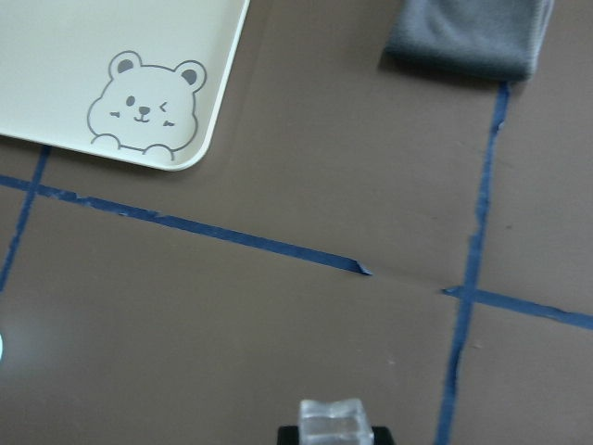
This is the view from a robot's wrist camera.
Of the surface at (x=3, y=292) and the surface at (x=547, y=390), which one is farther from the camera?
The surface at (x=3, y=292).
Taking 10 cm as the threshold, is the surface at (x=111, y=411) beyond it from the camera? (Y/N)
Y.
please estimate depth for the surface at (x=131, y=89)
40.7 cm.
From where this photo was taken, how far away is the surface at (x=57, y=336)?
37.2 cm.
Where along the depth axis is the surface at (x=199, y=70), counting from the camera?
39.9 cm.
